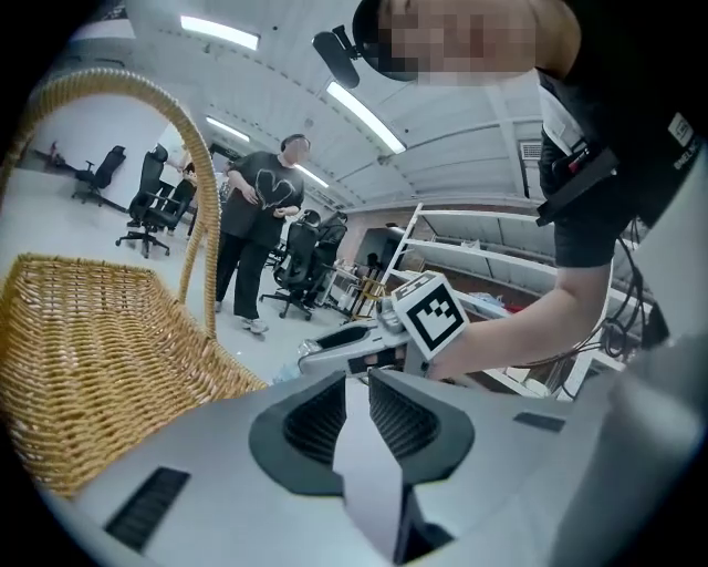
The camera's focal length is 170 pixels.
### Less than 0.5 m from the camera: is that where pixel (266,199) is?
Nope

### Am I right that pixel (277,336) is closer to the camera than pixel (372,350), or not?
Nope

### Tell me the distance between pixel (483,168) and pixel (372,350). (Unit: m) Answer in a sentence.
Taking depth into account, pixel (483,168) and pixel (372,350) are 2.88 m apart.

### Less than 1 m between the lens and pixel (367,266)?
Nope

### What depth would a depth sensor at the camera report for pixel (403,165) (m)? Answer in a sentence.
The picture puts pixel (403,165) at a depth of 2.52 m.

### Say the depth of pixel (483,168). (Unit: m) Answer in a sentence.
Along the camera's viewing axis, pixel (483,168) is 1.70 m out.

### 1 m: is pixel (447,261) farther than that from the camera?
Yep

